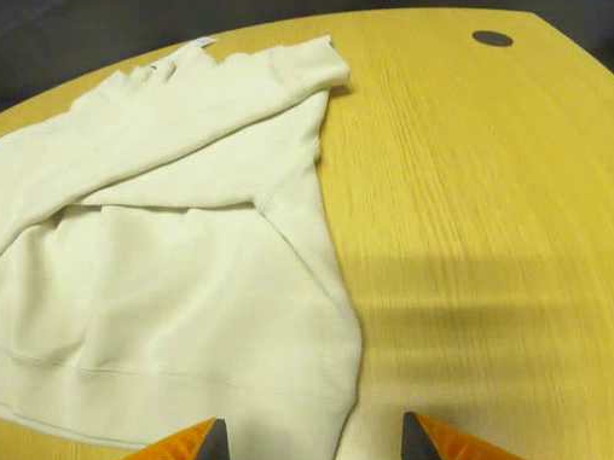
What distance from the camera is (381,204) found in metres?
0.269

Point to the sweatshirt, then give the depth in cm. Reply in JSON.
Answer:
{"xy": [168, 275], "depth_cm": 24.7}

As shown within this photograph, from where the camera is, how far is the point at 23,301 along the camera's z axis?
0.790ft

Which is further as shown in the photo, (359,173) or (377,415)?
(359,173)

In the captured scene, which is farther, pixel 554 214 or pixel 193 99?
pixel 193 99

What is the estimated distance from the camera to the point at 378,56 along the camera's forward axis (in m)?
0.421

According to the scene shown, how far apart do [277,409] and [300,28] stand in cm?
56.6

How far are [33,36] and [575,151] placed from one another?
0.834m

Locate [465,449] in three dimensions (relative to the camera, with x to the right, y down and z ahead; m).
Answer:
(0.054, 0.084, 0.104)

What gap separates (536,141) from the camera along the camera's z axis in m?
0.290

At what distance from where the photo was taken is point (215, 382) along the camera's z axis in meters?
0.198

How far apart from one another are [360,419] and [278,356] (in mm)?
60

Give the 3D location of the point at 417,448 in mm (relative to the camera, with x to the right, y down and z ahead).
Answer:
(40, 90, 117)

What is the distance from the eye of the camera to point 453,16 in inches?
19.26

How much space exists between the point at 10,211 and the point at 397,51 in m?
0.472

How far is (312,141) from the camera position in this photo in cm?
30.6

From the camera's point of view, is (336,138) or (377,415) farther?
(336,138)

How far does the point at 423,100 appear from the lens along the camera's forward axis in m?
0.344
